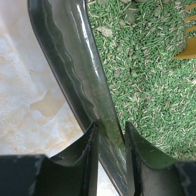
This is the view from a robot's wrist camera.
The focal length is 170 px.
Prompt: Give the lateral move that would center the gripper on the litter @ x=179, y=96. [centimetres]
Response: 8.9 right

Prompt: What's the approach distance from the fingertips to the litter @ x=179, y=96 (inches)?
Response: 3.0

